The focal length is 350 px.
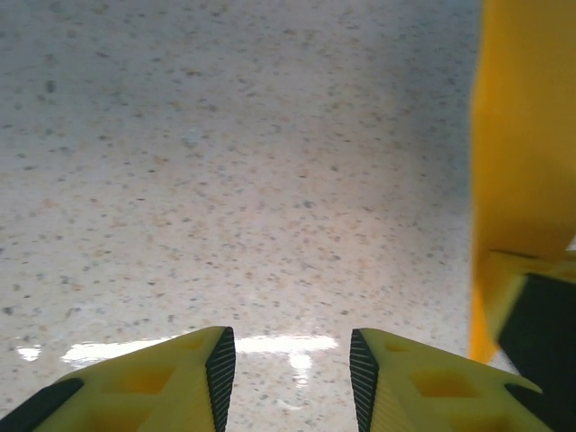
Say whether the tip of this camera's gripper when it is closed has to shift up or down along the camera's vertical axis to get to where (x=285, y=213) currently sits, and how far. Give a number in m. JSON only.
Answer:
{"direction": "up", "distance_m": 0.035}

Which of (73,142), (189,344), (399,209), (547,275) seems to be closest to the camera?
(189,344)

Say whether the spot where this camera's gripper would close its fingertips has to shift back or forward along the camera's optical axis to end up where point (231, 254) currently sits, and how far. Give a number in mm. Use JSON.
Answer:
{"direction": "forward", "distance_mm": 100}

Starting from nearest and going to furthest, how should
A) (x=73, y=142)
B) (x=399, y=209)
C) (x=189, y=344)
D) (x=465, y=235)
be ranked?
(x=189, y=344), (x=73, y=142), (x=399, y=209), (x=465, y=235)

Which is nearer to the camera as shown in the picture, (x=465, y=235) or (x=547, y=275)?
(x=547, y=275)

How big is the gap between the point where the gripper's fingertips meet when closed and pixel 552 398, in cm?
10.8

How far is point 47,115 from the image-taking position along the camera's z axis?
0.16 metres

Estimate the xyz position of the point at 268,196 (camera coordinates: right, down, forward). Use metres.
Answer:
(-0.011, -0.010, 0.195)

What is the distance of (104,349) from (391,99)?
0.695ft

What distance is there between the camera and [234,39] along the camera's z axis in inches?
6.97

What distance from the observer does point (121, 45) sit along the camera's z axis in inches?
6.36

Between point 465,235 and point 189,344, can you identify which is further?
point 465,235

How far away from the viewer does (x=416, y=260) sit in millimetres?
233

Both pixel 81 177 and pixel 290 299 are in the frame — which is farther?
pixel 290 299

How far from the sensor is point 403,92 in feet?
0.69

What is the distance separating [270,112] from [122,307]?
0.13m

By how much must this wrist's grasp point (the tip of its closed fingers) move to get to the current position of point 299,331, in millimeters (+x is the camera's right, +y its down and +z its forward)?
(6, 36, 120)

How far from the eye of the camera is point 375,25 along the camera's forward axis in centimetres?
20.0

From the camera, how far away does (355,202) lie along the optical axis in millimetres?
213

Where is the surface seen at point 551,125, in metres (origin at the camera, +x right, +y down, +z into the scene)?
(0.111, -0.038, 0.146)

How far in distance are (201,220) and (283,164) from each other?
5.4cm

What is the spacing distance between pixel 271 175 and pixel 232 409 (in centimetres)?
14.0

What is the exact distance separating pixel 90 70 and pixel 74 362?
142mm

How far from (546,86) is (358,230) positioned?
0.12 meters

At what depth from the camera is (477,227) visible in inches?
6.38

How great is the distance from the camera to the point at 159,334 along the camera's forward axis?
0.19 metres

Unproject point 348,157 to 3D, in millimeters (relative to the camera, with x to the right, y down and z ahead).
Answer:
(36, -34, 207)
